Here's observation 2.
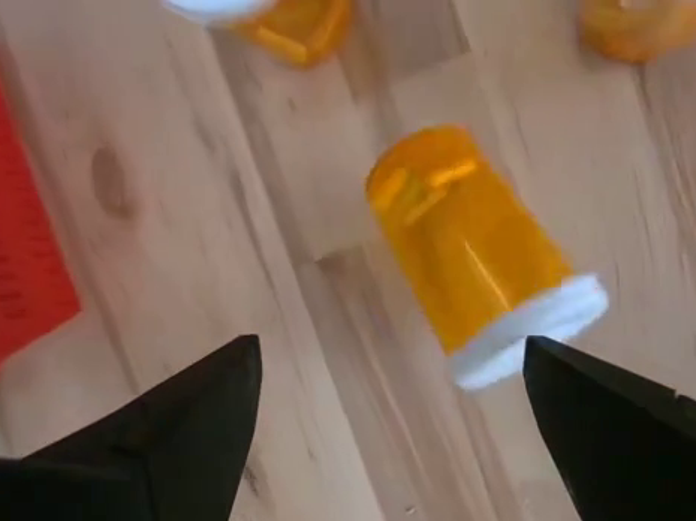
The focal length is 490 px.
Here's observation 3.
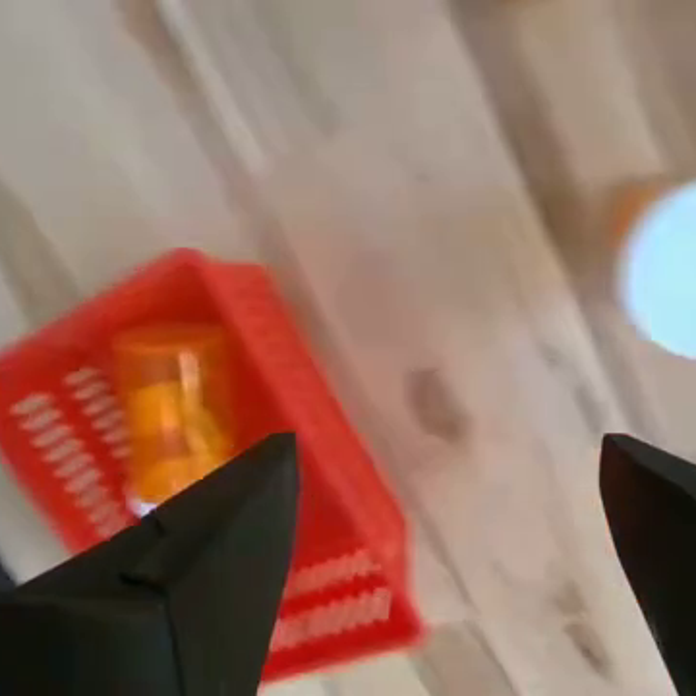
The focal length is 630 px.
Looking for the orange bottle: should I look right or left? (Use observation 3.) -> Left.
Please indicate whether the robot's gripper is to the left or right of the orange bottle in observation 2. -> Left.
